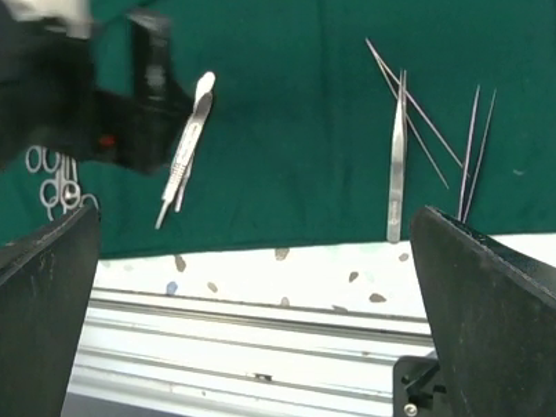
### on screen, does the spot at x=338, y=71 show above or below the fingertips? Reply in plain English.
The spot at x=338, y=71 appears above the fingertips in the picture.

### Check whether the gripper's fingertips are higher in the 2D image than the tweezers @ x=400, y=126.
No.

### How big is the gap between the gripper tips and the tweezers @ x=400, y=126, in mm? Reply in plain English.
Approximately 289 millimetres.

